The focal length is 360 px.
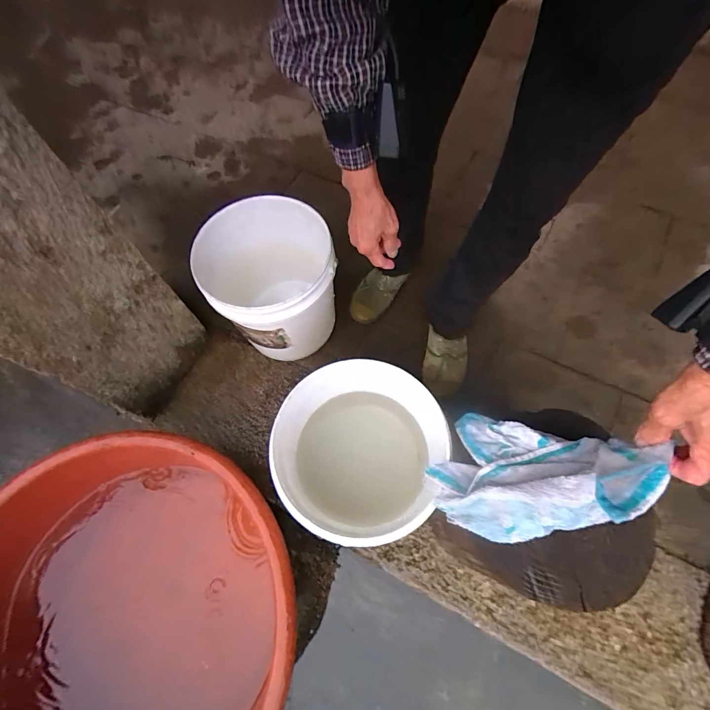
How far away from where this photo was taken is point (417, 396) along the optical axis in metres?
0.575

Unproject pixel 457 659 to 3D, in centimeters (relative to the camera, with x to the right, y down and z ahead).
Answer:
(20.1, 59.6, 70.5)

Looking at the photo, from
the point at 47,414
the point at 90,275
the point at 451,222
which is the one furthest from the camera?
the point at 451,222

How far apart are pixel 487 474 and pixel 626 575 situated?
0.214 m

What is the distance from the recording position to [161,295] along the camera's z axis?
690mm

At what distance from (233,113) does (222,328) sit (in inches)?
35.47

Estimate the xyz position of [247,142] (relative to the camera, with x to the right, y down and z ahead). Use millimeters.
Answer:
(-362, -717, 1215)

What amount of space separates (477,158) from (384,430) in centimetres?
97.1

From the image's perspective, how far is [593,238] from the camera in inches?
41.21

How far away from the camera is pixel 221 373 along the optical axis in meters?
0.868

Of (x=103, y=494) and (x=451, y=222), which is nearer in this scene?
(x=103, y=494)

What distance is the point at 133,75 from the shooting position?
141.3 centimetres

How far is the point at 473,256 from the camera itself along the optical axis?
2.144 feet

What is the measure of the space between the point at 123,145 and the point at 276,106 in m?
0.534

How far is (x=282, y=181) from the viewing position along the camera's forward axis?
1.110 meters

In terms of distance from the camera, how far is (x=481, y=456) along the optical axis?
49.3 cm

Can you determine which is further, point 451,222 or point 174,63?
point 174,63

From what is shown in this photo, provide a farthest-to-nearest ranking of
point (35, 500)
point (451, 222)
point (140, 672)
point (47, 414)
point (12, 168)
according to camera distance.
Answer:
point (451, 222) > point (47, 414) > point (140, 672) > point (35, 500) > point (12, 168)

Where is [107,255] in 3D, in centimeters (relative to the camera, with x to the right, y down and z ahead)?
(-38.4, -15.5, 55.9)

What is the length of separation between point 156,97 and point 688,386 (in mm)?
1778

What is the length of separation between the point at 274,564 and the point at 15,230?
21.60 inches

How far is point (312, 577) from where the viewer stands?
76.4cm

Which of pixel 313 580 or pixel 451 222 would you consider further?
pixel 451 222
